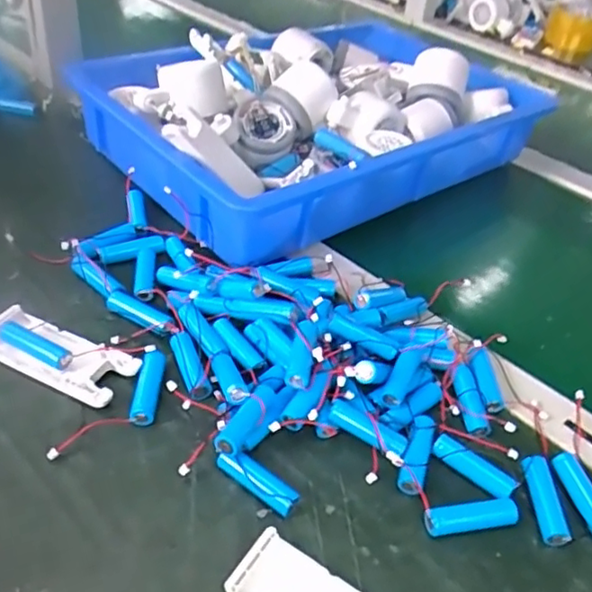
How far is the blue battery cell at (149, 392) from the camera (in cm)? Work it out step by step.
Edge pixels: (157, 349), (139, 425)
Physical size ~ 4.9 cm
Apparent size = sqrt((157 - 139)**2 + (425 - 349)**2) = 78 px
Focal length ~ 610 px
Distance = focal length * physical size / apparent size = 610 * 4.9 / 78 = 38.3 cm
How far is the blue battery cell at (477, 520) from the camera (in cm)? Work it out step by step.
Edge pixels: (424, 524), (518, 509)
Physical size ~ 5.2 cm
Apparent size = sqrt((518 - 424)**2 + (524 - 509)**2) = 95 px
Distance = focal length * physical size / apparent size = 610 * 5.2 / 95 = 33.4 cm
